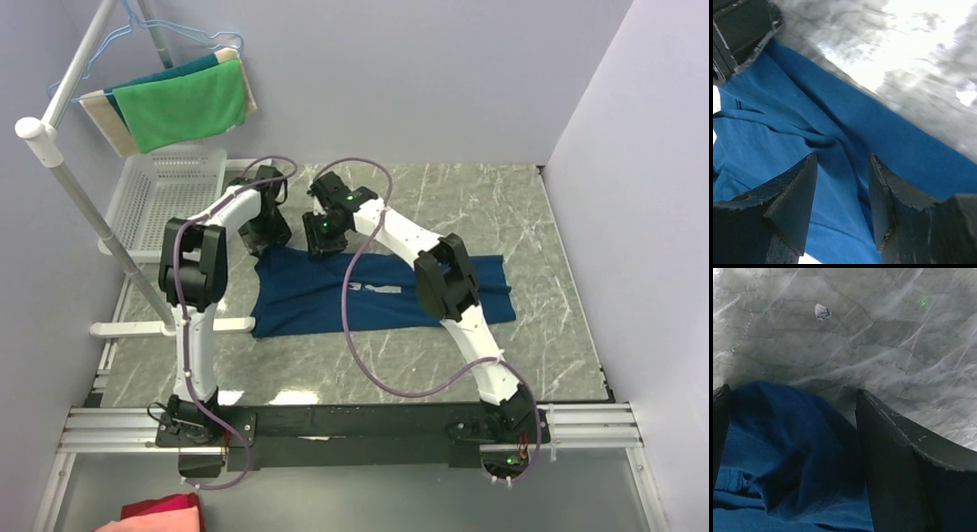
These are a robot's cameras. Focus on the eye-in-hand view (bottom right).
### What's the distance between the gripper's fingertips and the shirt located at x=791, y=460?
3.5 cm.

